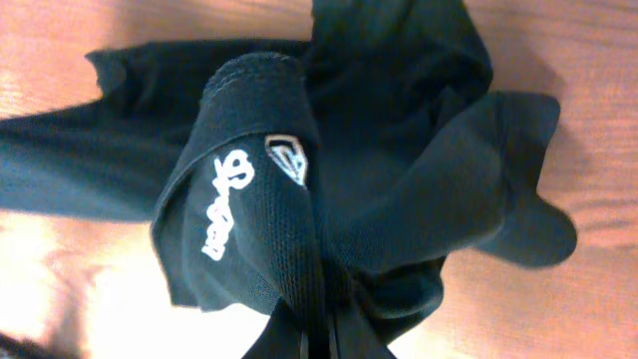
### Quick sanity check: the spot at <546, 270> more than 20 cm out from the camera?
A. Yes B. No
A

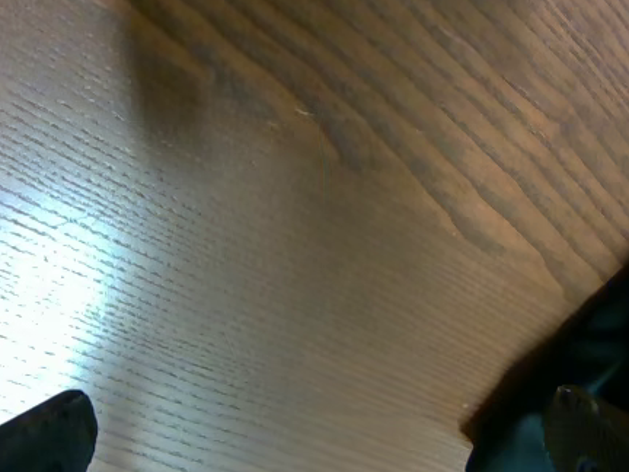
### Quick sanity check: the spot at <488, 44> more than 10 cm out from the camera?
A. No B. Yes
B

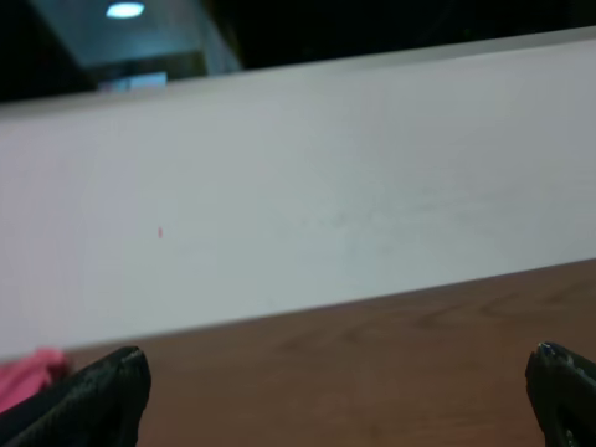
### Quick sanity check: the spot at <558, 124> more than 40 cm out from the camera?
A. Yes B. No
A

